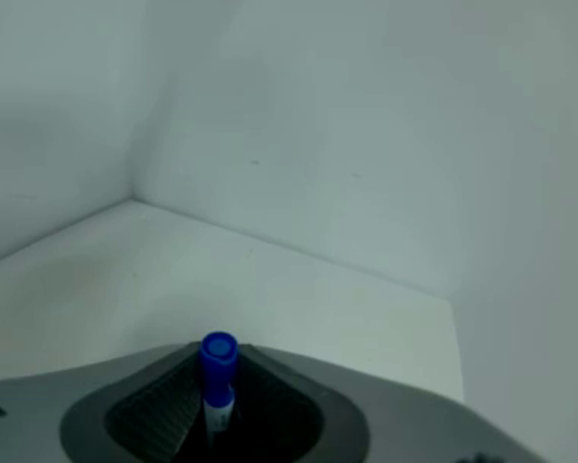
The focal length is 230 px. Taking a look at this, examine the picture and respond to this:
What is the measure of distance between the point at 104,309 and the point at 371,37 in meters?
0.535

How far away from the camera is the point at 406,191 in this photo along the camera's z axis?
1.142 ft

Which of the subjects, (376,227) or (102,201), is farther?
(102,201)

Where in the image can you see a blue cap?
(216, 352)

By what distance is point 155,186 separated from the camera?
52.7 cm

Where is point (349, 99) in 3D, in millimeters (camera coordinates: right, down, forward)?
(96, -189, 320)

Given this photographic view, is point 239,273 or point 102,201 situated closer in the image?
point 239,273

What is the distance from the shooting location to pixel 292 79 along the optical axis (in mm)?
330

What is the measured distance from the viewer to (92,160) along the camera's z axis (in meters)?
0.442

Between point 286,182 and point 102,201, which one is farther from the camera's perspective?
point 102,201

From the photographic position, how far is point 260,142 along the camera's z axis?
390 mm

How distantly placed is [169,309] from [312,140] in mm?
333

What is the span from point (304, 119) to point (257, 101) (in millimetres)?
88

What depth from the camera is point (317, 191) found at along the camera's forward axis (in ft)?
1.298

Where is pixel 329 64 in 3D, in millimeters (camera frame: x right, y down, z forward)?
(72, -242, 305)

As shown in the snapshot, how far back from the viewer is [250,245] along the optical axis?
1.424ft

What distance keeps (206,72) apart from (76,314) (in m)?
0.469

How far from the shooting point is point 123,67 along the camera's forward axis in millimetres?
404
